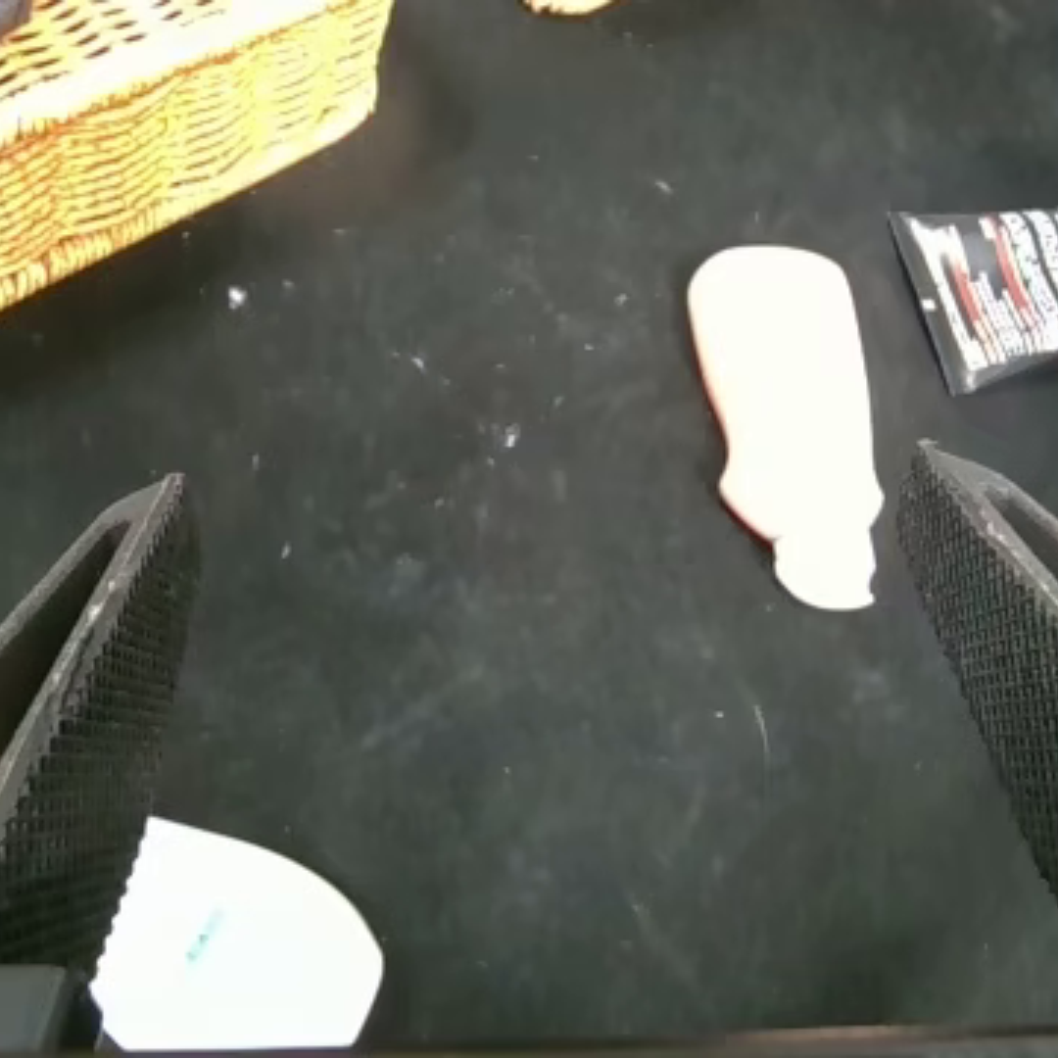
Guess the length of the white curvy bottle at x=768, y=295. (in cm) I'd say 11.6 centimetres.
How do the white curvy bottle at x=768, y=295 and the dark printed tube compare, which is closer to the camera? The closer one is the white curvy bottle.
